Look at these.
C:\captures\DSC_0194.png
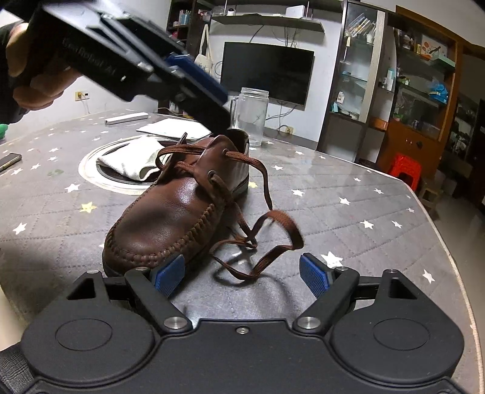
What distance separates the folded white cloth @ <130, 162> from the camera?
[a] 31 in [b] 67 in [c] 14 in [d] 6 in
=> c
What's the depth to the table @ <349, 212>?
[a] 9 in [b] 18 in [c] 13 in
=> c
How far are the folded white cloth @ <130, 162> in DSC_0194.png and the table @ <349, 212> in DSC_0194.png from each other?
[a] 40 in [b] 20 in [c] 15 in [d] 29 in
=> c
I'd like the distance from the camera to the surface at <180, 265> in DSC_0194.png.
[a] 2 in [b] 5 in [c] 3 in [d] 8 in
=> b
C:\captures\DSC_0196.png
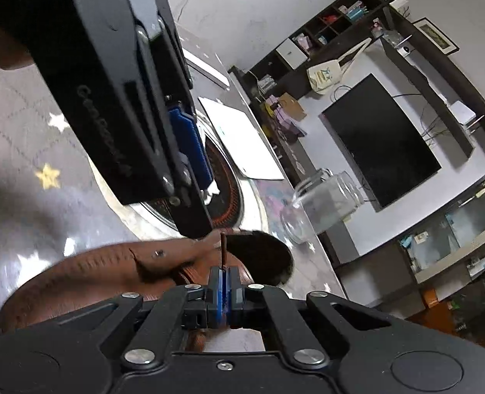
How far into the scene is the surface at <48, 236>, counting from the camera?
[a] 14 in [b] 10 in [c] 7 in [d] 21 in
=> c
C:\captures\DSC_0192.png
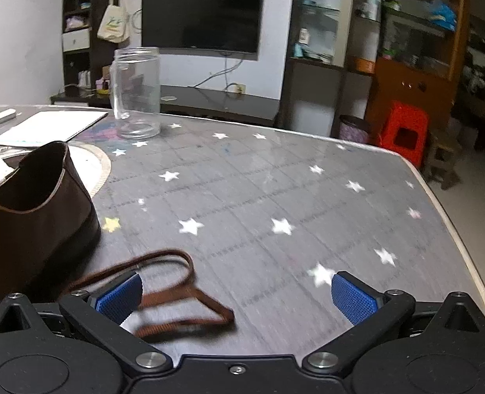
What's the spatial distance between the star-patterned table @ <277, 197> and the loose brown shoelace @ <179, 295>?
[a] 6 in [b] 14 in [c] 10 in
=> a
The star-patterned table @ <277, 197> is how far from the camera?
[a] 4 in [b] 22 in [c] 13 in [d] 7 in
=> c
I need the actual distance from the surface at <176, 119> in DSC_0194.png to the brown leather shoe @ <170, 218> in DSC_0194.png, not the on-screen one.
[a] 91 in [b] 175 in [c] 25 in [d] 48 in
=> c
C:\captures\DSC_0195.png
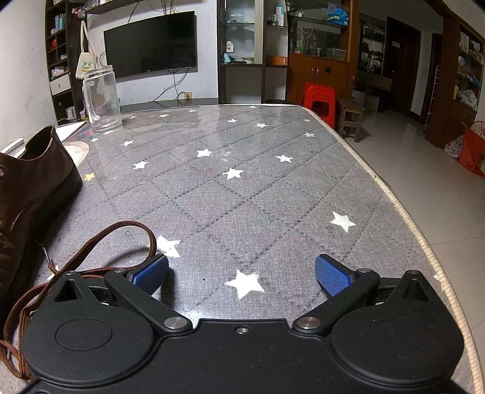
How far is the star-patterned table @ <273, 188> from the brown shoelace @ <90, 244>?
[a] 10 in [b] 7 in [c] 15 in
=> b
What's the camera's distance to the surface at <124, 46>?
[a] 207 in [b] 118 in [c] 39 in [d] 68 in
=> d
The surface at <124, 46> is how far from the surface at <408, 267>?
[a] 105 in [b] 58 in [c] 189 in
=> a
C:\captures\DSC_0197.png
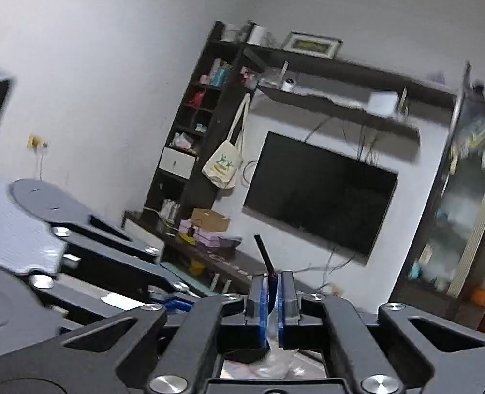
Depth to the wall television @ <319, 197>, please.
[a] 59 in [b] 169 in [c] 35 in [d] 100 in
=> d
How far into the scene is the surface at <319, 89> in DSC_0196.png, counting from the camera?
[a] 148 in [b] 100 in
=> b
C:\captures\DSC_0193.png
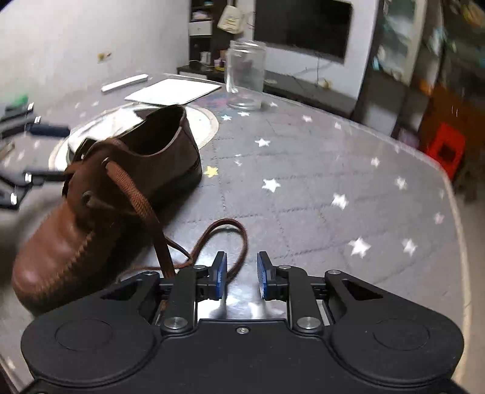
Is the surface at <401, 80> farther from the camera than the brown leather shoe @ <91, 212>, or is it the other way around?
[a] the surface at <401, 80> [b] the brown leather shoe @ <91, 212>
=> a
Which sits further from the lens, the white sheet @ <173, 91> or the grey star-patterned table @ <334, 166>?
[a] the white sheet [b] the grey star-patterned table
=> a
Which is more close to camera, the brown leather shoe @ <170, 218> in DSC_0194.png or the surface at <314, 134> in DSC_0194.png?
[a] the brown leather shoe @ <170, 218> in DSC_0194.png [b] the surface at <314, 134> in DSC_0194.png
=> a
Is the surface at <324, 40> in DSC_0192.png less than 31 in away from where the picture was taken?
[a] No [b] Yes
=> a
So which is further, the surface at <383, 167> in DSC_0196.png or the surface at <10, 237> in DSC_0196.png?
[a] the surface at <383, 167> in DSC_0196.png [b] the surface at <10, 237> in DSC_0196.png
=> a
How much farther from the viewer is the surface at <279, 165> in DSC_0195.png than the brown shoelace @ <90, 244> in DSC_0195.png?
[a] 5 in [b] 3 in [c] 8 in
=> a
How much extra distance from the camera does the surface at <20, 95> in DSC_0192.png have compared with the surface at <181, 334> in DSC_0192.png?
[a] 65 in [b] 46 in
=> a
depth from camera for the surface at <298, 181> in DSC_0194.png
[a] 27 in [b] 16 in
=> b
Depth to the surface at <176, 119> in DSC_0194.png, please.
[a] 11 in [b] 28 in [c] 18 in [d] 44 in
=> b
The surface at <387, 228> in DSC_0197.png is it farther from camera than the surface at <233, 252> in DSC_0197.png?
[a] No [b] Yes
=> a
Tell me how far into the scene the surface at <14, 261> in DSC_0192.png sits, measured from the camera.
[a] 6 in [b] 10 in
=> a
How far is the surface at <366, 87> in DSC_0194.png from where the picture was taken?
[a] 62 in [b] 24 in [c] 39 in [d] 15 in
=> a
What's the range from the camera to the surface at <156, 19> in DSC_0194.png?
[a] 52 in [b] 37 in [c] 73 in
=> c
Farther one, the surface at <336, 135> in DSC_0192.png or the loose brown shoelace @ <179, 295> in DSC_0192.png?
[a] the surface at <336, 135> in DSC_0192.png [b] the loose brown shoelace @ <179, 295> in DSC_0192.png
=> a
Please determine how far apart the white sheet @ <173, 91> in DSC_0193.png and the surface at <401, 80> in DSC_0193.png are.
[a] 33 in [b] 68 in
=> b
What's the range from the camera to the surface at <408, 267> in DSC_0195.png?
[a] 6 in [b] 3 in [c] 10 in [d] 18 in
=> a
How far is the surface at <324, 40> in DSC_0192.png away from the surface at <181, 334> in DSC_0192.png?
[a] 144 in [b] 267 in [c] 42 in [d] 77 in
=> d
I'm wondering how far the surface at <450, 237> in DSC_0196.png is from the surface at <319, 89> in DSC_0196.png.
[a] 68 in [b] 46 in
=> a
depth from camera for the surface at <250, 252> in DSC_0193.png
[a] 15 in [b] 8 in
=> b
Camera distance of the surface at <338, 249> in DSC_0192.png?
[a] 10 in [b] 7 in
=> a
